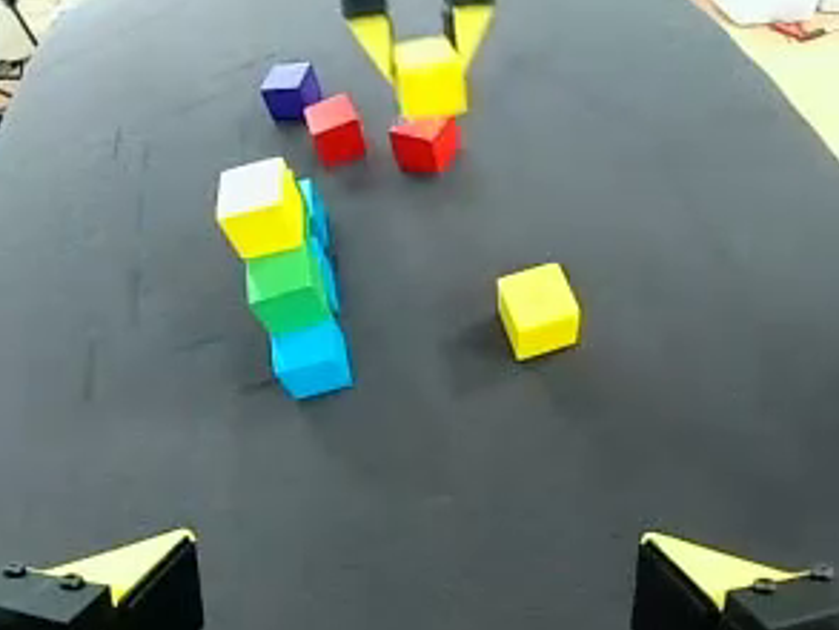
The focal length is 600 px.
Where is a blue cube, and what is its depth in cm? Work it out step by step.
Location: (313, 353)
Endpoints: (277, 371), (346, 352)
Apparent size = √((346 − 277)² + (371 − 352)²) = 72 px
Real size ≈ 3.3 cm
Distance = focal length × real size ÷ apparent size = 600 × 3.3 ÷ 72 = 27.5 cm
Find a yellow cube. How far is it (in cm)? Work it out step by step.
Location: (536, 302)
Endpoints: (525, 269), (552, 351)
Apparent size = √((552 − 525)² + (351 − 269)²) = 86 px
Real size ≈ 4.0 cm
Distance = focal length × real size ÷ apparent size = 600 × 4.0 ÷ 86 = 27.9 cm
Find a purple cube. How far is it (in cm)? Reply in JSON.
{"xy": [287, 87], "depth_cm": 38.8}
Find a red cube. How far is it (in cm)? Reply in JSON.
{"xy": [333, 121], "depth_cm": 35.9}
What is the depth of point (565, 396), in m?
0.28
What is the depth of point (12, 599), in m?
0.07
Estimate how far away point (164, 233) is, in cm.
38.0
